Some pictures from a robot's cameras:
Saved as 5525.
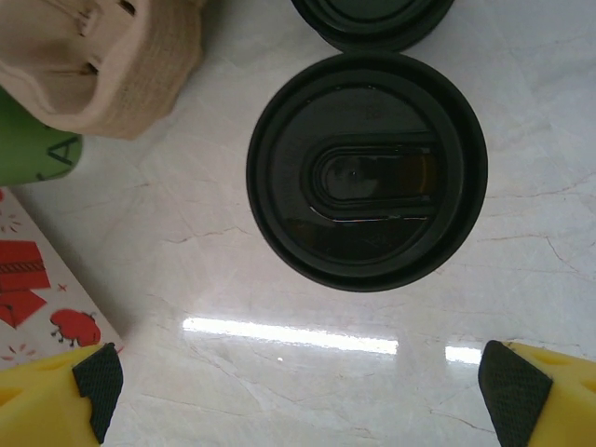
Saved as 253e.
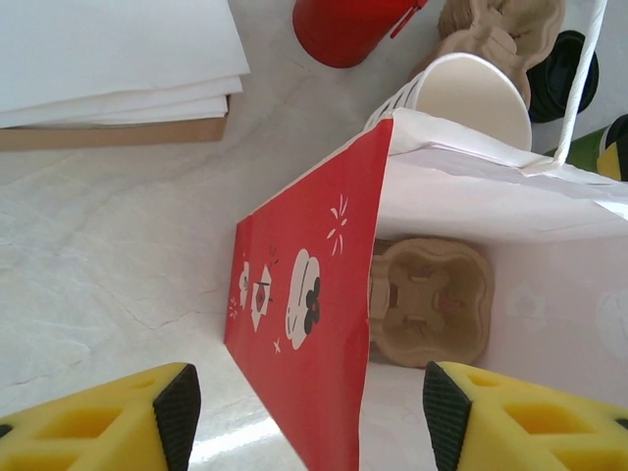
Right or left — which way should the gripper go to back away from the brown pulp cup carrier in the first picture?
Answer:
Right
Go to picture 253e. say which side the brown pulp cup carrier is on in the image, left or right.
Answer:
Right
